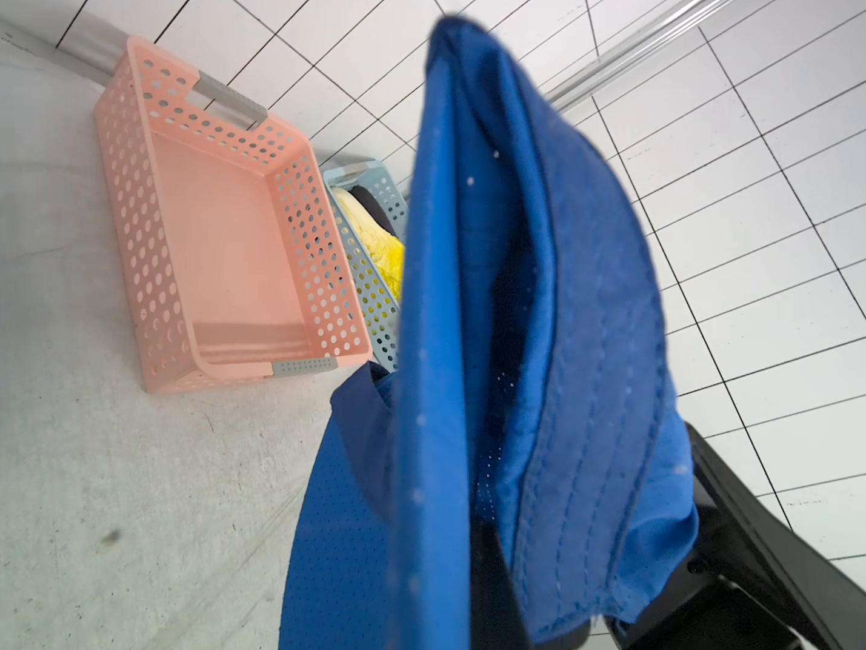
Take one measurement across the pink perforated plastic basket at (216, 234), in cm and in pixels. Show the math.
True size ≈ 22.3 cm
Opposite edges: (114, 227), (325, 185)
Apparent size = √((325 - 114)² + (227 - 185)²) = 215 px
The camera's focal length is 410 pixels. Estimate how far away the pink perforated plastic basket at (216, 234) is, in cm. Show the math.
Depth = focal length · true size / apparent size = 410 · 22.3 / 215 = 42.5 cm
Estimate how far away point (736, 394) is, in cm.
54.6
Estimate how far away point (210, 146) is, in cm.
46.8
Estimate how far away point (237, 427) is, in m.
0.391
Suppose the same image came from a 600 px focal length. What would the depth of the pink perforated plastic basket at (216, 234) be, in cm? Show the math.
Depth = focal length · true size / apparent size = 600 · 22.3 / 215 = 62.2 cm
